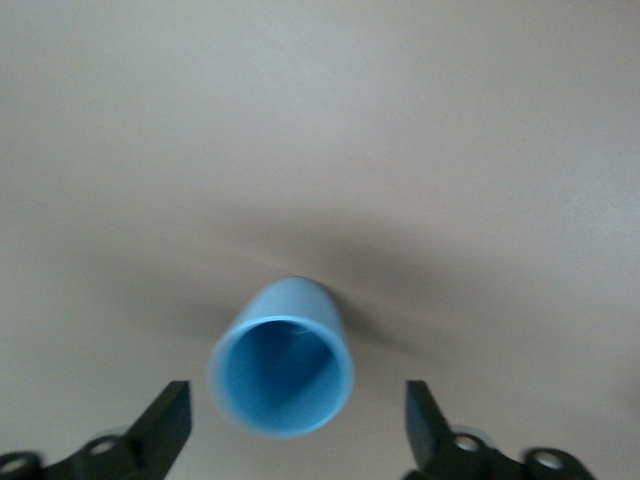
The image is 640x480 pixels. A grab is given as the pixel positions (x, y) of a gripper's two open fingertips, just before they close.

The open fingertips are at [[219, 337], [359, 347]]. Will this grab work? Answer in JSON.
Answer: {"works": true}

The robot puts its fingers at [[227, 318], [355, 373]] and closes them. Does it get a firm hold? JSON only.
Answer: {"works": true}

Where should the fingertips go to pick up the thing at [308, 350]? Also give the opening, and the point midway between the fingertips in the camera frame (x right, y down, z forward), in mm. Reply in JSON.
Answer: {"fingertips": [[220, 338], [357, 365]], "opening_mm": 90, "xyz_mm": [-22, 69, 249]}

